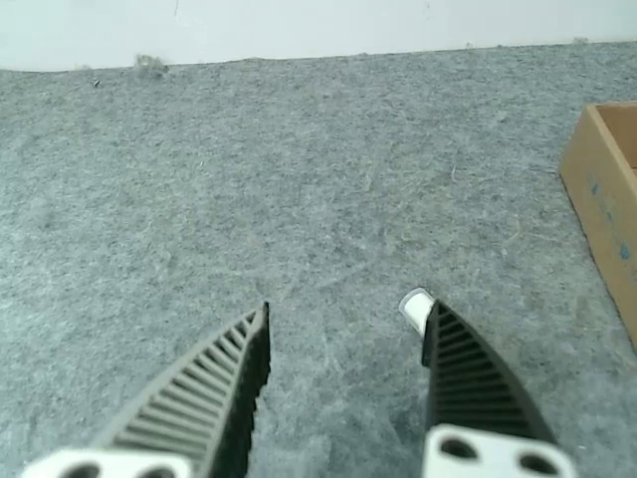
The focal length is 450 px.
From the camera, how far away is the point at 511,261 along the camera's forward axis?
229 mm

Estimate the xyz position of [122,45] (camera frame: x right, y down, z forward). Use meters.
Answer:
(-0.166, -0.168, 0.385)

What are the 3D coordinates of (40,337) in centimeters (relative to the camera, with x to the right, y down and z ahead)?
(-13.9, 4.8, 22.6)

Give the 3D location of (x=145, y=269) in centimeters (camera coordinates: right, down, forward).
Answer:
(-9.3, 1.5, 24.4)

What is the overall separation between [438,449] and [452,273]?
0.517ft

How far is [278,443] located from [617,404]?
14.2cm

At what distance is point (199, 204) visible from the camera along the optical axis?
0.268 metres

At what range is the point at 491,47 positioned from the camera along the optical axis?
0.357 meters

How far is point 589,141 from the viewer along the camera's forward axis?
0.757 feet

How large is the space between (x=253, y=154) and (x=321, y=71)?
103mm

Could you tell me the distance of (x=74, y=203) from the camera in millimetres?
278

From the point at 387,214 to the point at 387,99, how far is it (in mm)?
108

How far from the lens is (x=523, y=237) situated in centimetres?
23.7

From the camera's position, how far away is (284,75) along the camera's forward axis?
345 mm

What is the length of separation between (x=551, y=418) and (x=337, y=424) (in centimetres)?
8.8

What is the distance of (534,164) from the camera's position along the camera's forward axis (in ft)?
0.875

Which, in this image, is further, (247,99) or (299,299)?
(247,99)

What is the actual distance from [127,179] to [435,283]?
199 mm

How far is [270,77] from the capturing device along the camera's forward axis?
1.129 feet

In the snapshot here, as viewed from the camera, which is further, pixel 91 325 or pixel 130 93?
pixel 130 93
